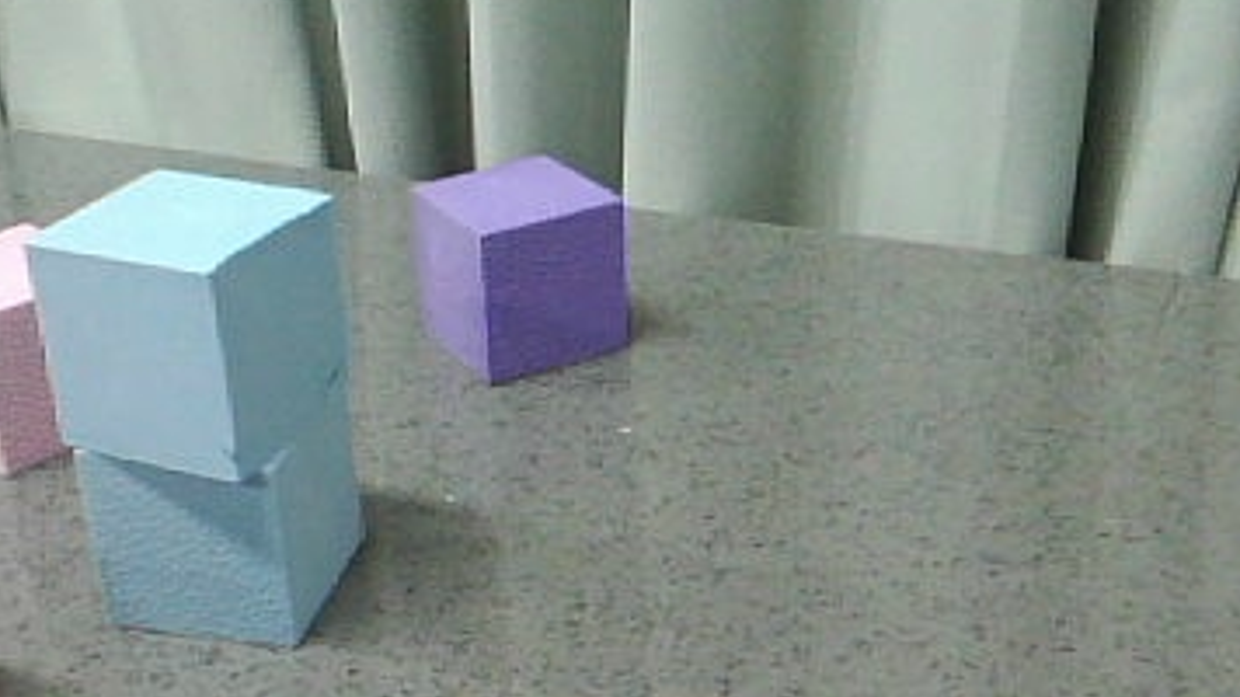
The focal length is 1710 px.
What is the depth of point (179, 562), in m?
0.487
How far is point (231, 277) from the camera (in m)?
0.435
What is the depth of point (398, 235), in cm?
75.9
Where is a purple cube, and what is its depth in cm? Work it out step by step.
Pixel: (517, 245)
Endpoints: (513, 163), (536, 371)
Size in the image = sqrt((536 - 513)**2 + (371 - 163)**2) = 209 px
Actual size ~ 8.1 cm
Depth = focal length * actual size / size in the image = 1710 * 8.1 / 209 = 66.3 cm
